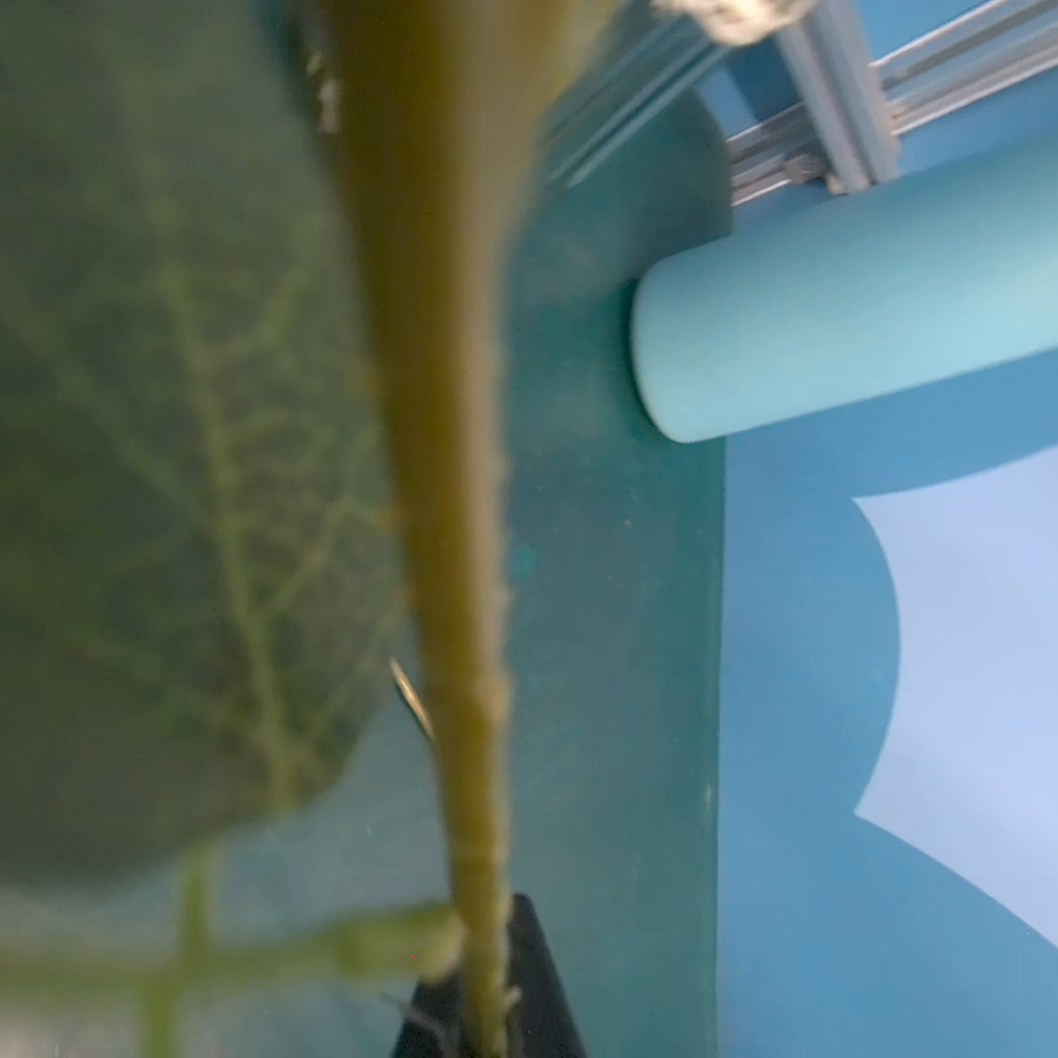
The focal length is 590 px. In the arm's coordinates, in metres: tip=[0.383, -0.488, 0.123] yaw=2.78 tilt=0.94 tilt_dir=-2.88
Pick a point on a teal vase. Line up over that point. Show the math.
Teal vase: pixel (919, 275)
Spot straight below the gripper: (216, 772)
Offset right in the image ≈ 0.207 m
Offset up in the image ≈ 0.160 m
Image right, in the arm's axes = (cos(yaw), sin(yaw)) = (cos(2.78), sin(2.78)) = (-0.935, 0.354)
Image up, in the arm's axes = (-sin(yaw), cos(yaw)) = (-0.354, -0.935)
Move = offset right × image right + offset up × image up = 0.207 × (-0.935, 0.354) + 0.160 × (-0.354, -0.935) = (-0.250, -0.076) m
Target = tip + move = (0.383, -0.488) + (-0.250, -0.076) = (0.133, -0.564) m
Length of the move = √((-0.250)² + (-0.076)²) = 0.261 m
Lined up already (within 0.02 m)? 0.261 ≥ 0.02, so no
